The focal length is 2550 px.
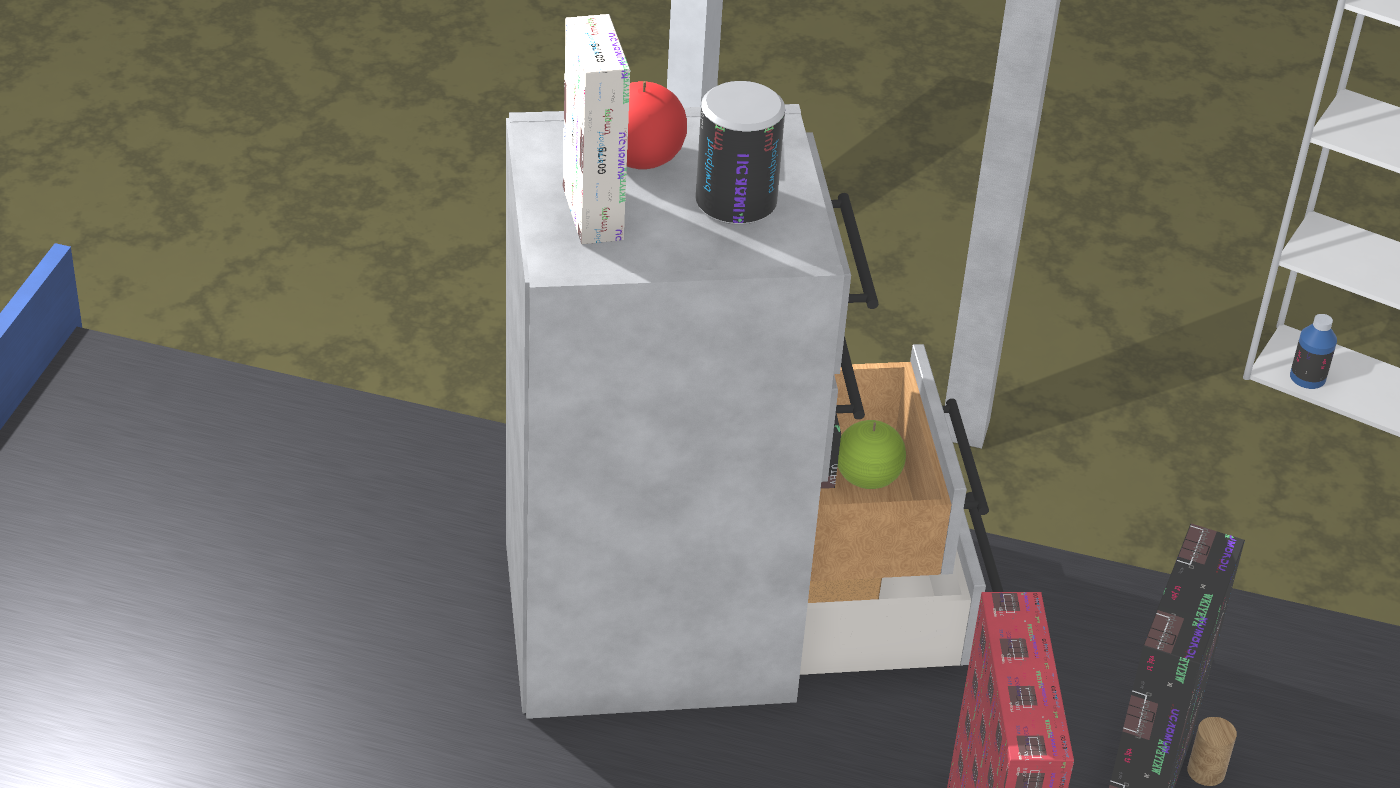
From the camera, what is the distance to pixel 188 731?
8.307ft

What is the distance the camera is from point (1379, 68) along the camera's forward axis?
509.8 cm

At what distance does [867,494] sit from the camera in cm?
261.6

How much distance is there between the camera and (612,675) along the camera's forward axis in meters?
2.540

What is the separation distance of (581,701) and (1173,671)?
0.608m

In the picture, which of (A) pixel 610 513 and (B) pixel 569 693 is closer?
(A) pixel 610 513

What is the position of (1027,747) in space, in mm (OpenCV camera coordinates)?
(282, 305, 2195)

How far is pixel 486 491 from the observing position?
2813 mm

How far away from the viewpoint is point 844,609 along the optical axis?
2.554 metres

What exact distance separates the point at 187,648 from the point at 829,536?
0.677 metres

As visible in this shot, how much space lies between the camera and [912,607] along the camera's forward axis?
2.565 metres

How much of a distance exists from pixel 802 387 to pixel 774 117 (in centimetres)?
25.5

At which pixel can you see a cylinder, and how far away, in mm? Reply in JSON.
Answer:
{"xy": [1211, 751], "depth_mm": 2513}

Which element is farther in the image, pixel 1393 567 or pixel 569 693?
pixel 1393 567

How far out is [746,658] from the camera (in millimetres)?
2548

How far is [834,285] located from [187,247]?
2461 mm

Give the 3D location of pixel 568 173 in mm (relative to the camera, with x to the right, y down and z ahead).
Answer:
(-117, -197, 2272)

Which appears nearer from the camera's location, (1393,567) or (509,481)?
(509,481)
